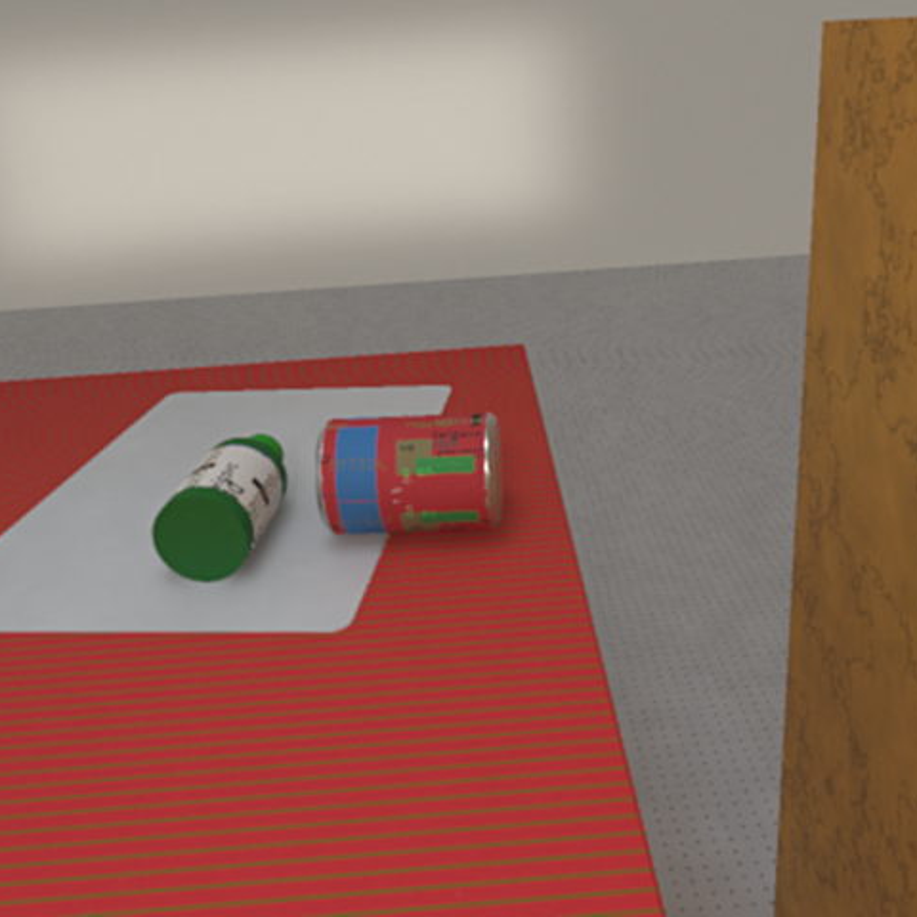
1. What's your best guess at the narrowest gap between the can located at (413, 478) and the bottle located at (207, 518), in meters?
About 0.033 m
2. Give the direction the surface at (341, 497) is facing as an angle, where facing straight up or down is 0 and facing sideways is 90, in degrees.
About 88°
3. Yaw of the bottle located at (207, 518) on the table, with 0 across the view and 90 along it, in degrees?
About 84°
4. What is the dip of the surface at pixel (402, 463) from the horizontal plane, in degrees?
About 56°
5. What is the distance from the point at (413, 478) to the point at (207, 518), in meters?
About 0.122 m
